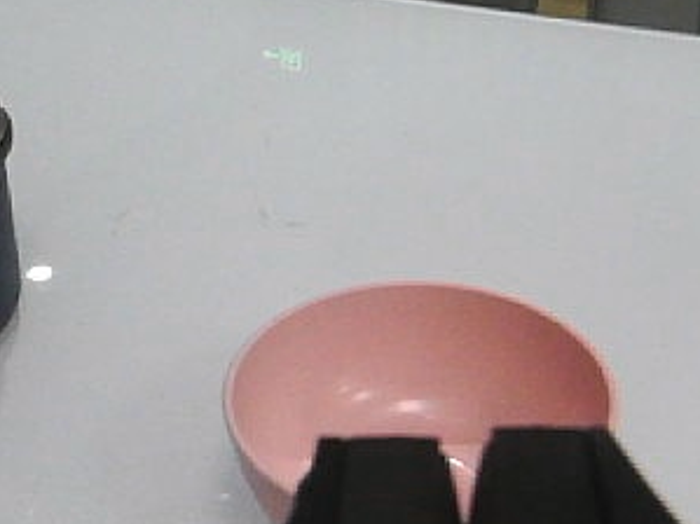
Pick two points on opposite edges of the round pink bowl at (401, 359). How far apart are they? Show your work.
Actual size ~ 13.4 cm
Opposite edges: (225, 406), (611, 387)
Size in pixels = sqrt((611 - 225)**2 + (406 - 387)**2) = 386 px
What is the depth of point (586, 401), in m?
0.404
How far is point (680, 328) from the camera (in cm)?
53.4
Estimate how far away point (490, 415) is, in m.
0.442
